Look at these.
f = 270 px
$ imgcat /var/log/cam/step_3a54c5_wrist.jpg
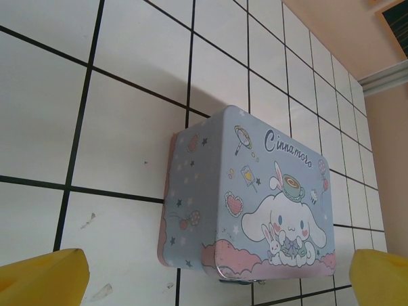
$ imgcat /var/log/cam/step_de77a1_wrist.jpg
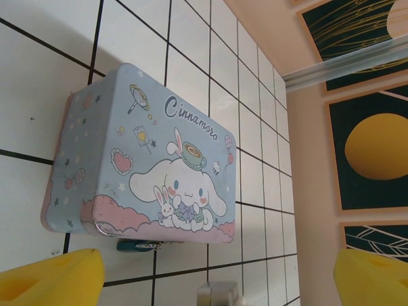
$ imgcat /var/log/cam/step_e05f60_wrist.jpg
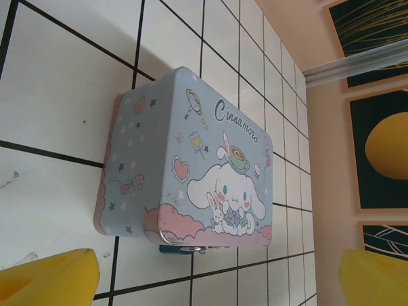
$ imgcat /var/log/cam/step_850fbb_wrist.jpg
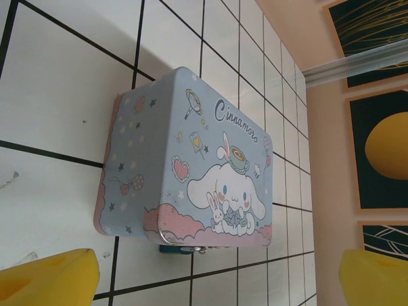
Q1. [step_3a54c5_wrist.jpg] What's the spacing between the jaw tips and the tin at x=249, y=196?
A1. Something like 4 inches.

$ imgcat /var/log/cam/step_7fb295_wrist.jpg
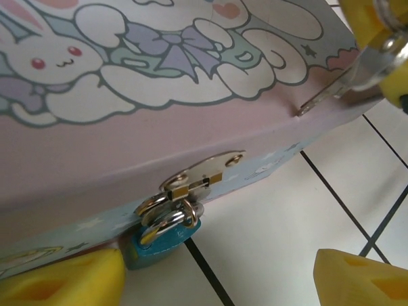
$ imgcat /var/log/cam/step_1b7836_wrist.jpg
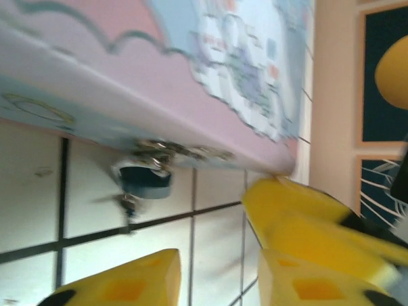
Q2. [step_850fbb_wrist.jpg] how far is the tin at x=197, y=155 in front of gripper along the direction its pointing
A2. 4 inches.

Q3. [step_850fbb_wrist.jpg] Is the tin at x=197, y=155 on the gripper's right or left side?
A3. Going by the photo, left.

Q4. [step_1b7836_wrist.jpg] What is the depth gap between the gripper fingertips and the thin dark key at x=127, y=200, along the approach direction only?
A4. Close to 2 inches.

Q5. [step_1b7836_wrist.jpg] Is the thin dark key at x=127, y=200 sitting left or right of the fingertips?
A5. It's left for the thin dark key at x=127, y=200.

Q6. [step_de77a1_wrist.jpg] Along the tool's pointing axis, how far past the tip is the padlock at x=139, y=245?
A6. Estimated 5 inches.

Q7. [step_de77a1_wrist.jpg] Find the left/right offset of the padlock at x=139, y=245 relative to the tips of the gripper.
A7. That's 3 inches left.

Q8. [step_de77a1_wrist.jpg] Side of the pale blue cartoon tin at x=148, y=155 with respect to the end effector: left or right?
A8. Left, that's it.

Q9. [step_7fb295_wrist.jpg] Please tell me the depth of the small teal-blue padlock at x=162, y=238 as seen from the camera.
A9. Its depth is about 4 inches.

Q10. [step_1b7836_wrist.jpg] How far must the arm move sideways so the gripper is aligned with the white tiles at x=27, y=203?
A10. Roughly 3 inches left.

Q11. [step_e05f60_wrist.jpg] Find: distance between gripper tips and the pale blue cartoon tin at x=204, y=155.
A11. It measures 5 inches.

